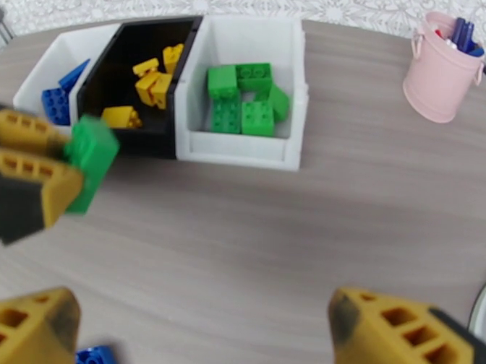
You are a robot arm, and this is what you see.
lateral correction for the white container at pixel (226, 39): right
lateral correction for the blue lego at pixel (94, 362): left
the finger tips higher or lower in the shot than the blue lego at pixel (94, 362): higher
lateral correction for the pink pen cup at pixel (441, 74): right
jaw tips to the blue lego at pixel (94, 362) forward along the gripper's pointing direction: 4.7 cm
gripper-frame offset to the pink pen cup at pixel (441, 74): 26.6 cm right; 5.7 cm up; 20.9 cm forward
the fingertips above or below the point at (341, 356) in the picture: above
